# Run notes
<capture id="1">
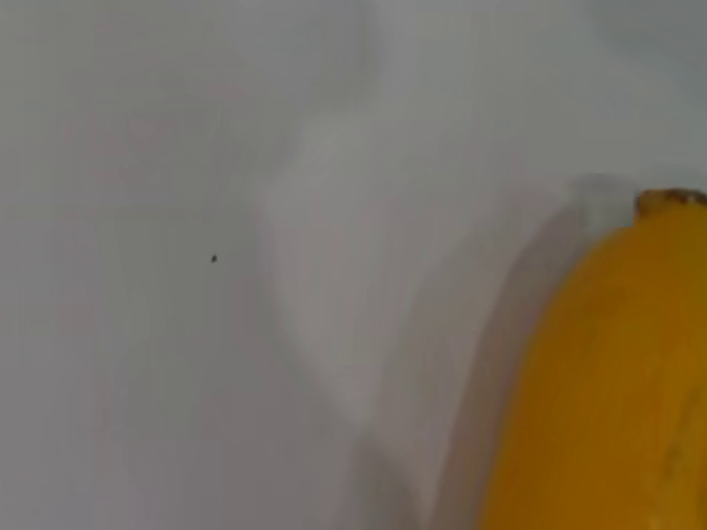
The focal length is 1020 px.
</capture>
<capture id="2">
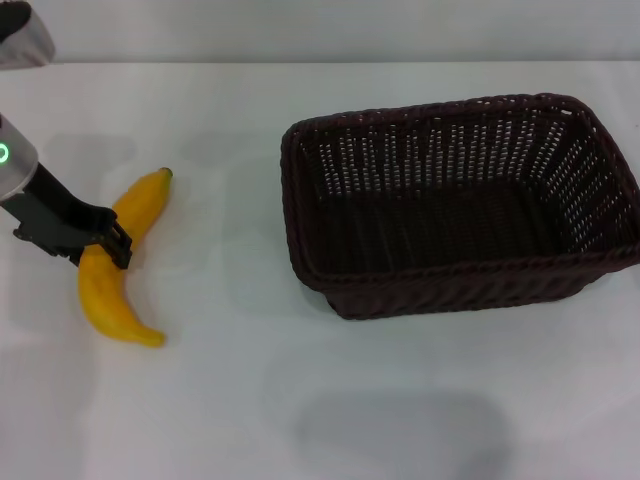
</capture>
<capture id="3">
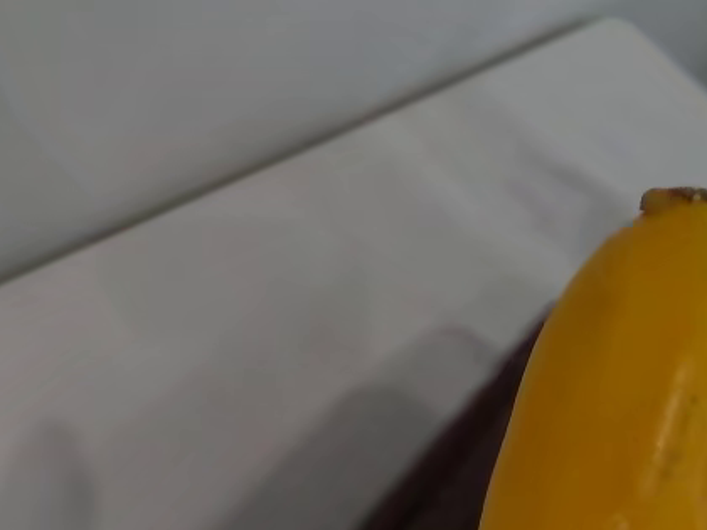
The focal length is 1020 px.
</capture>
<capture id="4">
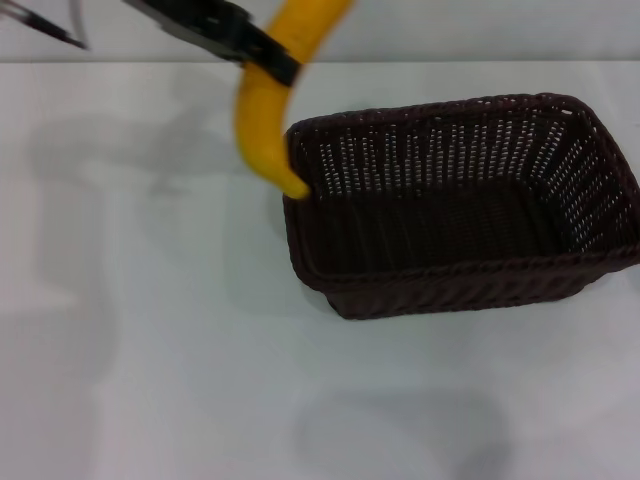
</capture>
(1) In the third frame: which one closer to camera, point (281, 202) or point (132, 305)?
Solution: Depth-wise, of point (281, 202) and point (132, 305), the nearer is point (132, 305).
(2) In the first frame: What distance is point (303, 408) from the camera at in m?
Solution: By my estimate, point (303, 408) is 0.266 meters from the camera.
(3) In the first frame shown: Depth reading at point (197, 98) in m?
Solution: The depth of point (197, 98) is 0.270 meters.
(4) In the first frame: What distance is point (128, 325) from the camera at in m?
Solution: The camera sees point (128, 325) at a depth of 0.258 meters.
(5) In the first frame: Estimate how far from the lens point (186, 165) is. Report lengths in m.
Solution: By my estimate, point (186, 165) is 0.267 meters from the camera.
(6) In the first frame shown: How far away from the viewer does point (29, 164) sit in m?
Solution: In camera coordinates, point (29, 164) has a depth of 0.258 meters.
